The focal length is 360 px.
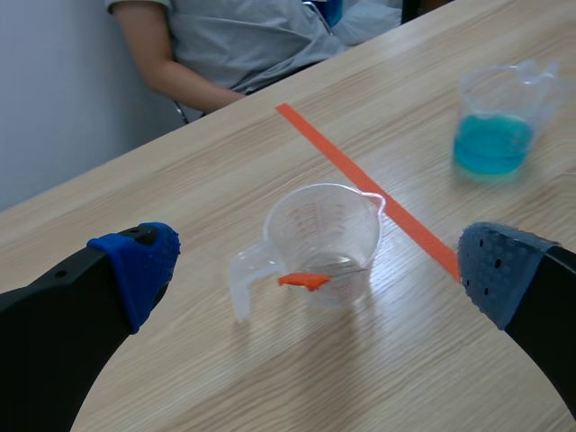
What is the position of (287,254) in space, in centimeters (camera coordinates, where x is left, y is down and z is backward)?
(0.3, 2.9, -33.3)

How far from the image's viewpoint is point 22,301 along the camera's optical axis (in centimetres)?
6.1

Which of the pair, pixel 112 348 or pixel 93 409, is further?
pixel 93 409

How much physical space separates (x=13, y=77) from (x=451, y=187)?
2.479 feet

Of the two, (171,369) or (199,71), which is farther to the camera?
(199,71)

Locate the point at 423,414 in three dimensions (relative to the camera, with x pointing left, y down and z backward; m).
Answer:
(-0.100, 0.144, -0.263)

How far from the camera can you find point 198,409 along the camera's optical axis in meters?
0.29

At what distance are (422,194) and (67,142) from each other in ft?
2.38

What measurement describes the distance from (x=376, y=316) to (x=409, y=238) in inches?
3.63

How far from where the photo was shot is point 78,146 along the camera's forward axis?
2.531ft

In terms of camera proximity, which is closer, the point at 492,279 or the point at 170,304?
the point at 492,279

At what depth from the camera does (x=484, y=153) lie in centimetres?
36.5

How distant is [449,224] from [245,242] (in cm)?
21.6

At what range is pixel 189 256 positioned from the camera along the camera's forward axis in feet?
1.28

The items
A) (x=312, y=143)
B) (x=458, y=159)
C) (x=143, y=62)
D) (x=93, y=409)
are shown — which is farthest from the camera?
(x=143, y=62)

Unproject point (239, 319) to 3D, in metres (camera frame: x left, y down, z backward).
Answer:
(0.048, 0.091, -0.336)

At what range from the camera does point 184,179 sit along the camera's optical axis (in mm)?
473

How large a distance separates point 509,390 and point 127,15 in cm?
88.8

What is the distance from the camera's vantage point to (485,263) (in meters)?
0.10

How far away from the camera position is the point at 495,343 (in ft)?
0.93

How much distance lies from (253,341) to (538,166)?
359 millimetres

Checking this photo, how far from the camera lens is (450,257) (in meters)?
0.34

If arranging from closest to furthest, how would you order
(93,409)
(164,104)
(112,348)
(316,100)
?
1. (112,348)
2. (93,409)
3. (316,100)
4. (164,104)
